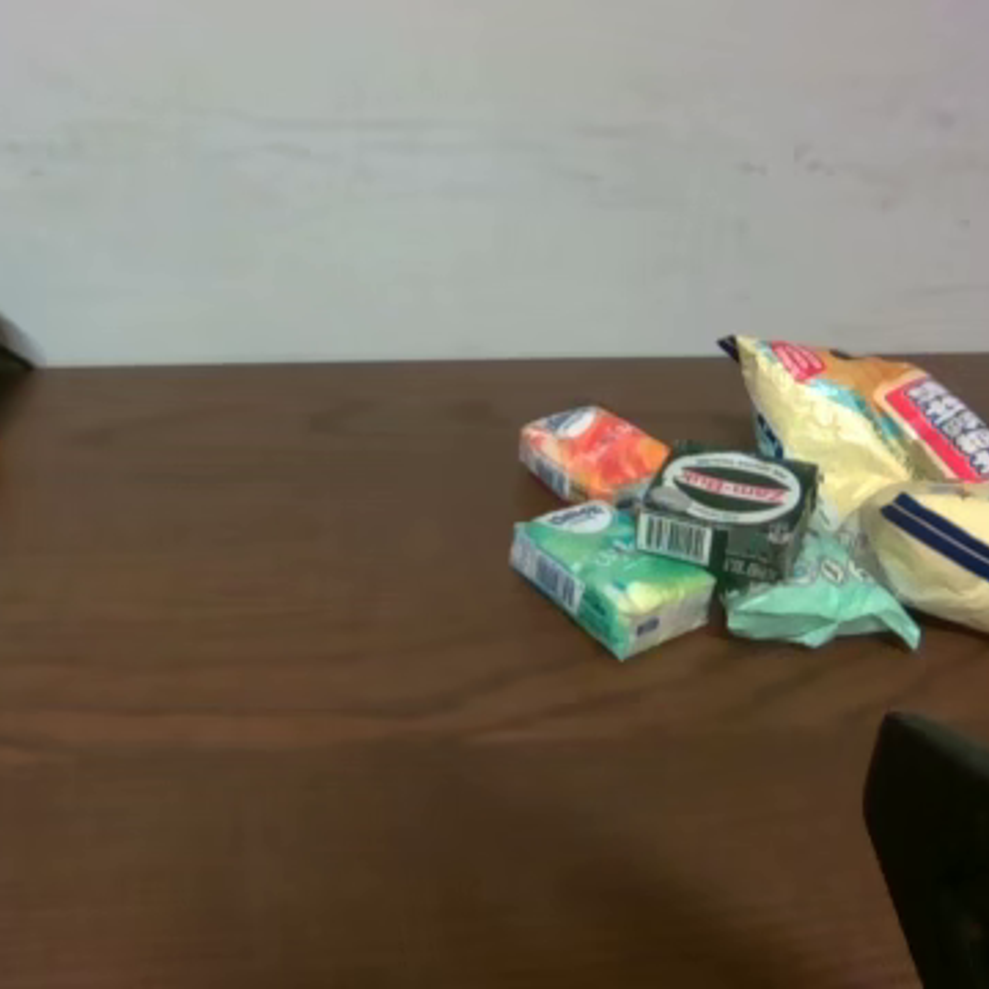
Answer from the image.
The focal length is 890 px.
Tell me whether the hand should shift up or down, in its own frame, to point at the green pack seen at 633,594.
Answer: For pointing at the green pack seen at 633,594, the required vertical shift in the tool frame is down.
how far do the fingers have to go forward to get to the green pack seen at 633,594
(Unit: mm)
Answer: Around 236 mm to go.
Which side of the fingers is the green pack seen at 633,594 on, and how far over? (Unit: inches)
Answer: About 4 in to the right, I think.
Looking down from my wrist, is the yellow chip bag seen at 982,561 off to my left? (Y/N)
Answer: N.
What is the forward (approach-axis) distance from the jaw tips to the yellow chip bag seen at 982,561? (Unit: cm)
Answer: 23 cm from the fingertips.
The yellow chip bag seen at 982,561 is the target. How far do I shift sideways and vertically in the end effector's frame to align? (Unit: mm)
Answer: Move 228 mm to the right and 96 mm down.
